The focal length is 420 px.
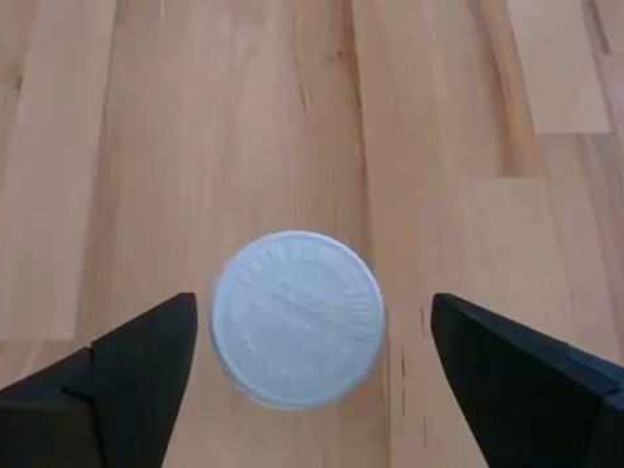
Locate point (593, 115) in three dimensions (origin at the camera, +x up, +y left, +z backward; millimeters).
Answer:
(65, -153, -242)

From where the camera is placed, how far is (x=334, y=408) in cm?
18.6

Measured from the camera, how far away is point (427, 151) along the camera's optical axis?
22.7cm

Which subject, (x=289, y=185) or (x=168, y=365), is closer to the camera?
(x=168, y=365)

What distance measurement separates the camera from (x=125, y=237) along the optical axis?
0.20 metres

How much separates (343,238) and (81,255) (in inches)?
4.99

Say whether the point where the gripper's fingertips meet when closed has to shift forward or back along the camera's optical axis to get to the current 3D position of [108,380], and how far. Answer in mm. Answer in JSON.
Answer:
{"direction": "back", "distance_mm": 49}

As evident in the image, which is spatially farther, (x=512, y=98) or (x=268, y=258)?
(x=512, y=98)

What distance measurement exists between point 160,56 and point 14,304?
0.490 ft

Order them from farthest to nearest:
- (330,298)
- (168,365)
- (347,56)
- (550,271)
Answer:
1. (347,56)
2. (550,271)
3. (330,298)
4. (168,365)

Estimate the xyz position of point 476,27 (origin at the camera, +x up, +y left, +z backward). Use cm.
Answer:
(11.9, -9.5, -25.3)

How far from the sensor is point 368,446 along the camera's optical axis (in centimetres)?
18.2

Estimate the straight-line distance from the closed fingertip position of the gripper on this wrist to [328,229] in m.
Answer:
0.10

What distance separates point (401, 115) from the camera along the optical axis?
23.2 centimetres

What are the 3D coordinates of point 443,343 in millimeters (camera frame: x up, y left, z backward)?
(-26, -31, -103)

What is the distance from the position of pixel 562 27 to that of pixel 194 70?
21.4 centimetres

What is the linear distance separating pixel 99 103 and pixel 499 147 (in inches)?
8.43

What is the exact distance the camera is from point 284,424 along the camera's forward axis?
182 millimetres

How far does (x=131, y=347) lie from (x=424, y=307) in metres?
0.16

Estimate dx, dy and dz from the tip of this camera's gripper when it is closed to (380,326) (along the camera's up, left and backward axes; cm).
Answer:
(-0.3, -1.5, 0.5)

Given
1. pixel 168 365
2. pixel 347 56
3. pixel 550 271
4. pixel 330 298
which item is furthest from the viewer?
pixel 347 56

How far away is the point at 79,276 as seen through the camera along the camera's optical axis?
7.53 inches

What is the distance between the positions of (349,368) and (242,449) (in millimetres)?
104

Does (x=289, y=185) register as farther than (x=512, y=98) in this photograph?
No

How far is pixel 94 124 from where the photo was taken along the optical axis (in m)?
0.21

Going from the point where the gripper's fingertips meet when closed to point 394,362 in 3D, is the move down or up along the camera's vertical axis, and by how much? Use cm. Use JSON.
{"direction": "down", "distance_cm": 3.9}

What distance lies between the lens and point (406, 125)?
23.0 centimetres
